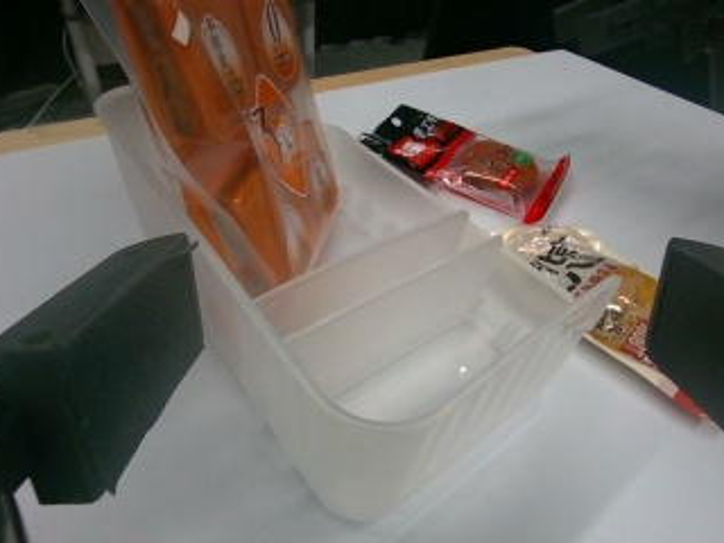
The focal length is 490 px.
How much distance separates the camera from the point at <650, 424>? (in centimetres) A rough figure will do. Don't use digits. Twenty-four centimetres.
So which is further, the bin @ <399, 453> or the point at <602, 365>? The point at <602, 365>.
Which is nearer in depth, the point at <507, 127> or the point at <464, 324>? The point at <464, 324>.
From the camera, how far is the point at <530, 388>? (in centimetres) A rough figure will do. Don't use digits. Twenty centimetres.
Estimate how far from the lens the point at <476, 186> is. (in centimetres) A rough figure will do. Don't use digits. Thirty-six centimetres.
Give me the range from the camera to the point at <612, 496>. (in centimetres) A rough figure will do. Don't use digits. Twenty-one centimetres.
